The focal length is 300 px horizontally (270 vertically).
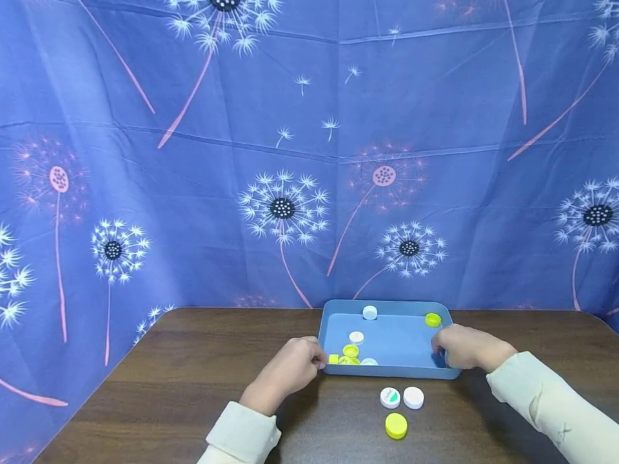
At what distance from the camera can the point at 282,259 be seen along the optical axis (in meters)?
0.668

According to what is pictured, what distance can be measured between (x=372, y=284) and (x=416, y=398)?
263 millimetres

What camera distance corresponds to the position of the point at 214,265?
2.272ft

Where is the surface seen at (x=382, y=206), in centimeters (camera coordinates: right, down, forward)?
(14.4, -5.5, 57.4)

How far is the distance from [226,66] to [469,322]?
0.716m

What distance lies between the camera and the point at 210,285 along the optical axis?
723mm

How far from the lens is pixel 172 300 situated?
2.509 feet

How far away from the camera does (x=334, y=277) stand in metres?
0.676

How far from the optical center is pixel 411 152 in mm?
516

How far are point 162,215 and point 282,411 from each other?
18.57 inches

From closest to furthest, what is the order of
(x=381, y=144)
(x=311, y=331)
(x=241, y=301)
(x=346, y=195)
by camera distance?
(x=381, y=144)
(x=346, y=195)
(x=311, y=331)
(x=241, y=301)

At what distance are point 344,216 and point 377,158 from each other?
139mm

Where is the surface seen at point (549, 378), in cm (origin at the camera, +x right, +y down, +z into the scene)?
(29.7, 20.2, 34.3)

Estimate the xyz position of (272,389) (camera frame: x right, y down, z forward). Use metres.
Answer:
(-0.051, 0.242, 0.421)

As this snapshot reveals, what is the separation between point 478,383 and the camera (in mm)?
499

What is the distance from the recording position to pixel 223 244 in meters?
0.660

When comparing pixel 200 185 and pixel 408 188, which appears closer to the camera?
pixel 408 188

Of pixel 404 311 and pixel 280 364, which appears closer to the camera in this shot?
pixel 280 364

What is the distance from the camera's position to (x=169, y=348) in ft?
2.110

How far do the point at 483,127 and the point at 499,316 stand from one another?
0.458 m

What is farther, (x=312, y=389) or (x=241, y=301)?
(x=241, y=301)

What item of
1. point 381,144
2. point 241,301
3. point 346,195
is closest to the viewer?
point 381,144

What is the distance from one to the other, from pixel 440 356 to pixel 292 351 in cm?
29.4
